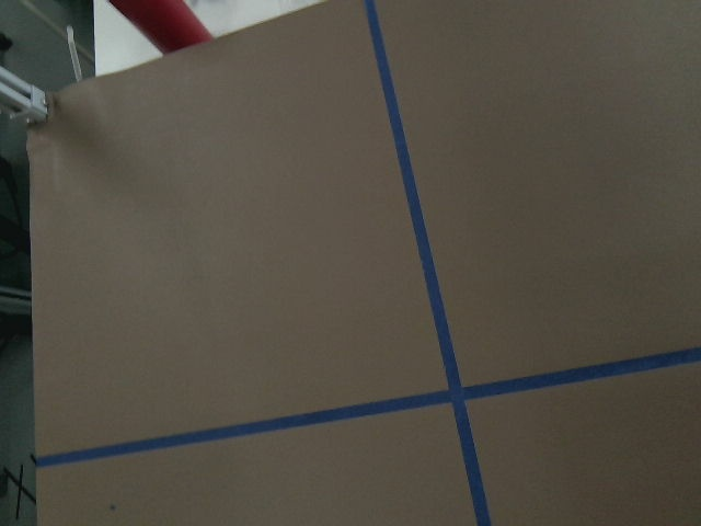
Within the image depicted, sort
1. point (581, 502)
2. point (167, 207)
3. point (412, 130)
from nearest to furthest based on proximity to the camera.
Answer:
point (581, 502)
point (412, 130)
point (167, 207)

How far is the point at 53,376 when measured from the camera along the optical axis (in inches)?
19.49

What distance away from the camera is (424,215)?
0.436m

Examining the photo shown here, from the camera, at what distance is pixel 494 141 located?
0.433m

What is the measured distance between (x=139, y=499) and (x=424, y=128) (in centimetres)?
41.3

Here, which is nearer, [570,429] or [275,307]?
[570,429]

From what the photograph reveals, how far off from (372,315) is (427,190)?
117 mm

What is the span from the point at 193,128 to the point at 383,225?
225 mm

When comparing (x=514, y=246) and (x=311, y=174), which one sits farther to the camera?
(x=311, y=174)

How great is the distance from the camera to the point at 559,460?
14.73 inches

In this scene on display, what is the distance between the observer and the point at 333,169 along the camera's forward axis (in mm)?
465

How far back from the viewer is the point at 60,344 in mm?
500

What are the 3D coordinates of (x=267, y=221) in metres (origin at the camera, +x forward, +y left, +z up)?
(0.471, 0.077, 0.041)

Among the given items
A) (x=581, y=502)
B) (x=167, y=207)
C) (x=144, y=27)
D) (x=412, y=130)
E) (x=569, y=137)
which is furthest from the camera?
(x=144, y=27)

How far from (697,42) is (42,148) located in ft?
2.093

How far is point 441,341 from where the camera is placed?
411 millimetres

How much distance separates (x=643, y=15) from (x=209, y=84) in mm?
401

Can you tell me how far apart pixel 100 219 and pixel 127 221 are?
0.109 ft

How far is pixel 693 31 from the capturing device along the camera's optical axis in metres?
0.410

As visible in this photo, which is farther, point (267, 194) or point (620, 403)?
point (267, 194)

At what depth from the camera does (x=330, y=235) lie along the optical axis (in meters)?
0.453

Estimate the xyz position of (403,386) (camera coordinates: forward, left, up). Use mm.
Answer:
(412, -42, -97)

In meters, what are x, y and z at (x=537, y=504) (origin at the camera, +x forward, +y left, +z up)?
(0.372, -0.136, -0.175)
